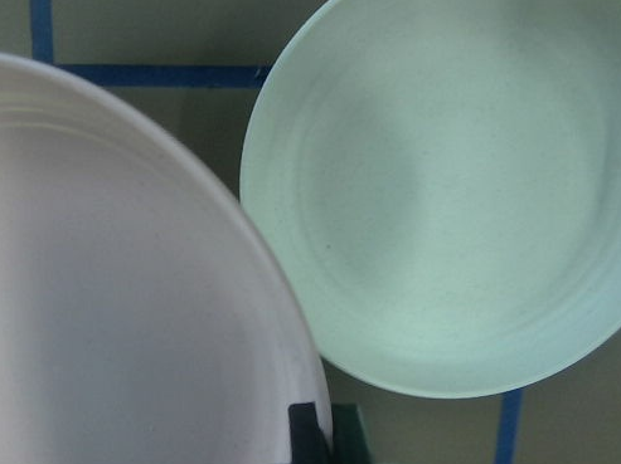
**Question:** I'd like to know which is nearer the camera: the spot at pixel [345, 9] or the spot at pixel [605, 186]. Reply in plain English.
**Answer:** That's the spot at pixel [345, 9].

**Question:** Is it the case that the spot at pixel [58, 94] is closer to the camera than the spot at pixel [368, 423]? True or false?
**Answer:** True

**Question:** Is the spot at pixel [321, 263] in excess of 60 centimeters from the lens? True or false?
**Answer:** False

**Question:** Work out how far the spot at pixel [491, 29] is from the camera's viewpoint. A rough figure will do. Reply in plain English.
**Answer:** Depth: 26 centimeters.

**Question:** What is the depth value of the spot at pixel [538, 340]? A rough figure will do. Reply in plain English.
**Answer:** 29 centimeters from the camera.

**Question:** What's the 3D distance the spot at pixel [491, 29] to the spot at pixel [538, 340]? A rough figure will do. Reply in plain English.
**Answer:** Estimated: 15 centimeters.

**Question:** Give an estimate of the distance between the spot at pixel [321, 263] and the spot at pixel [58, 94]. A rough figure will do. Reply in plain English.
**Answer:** Around 16 centimeters.

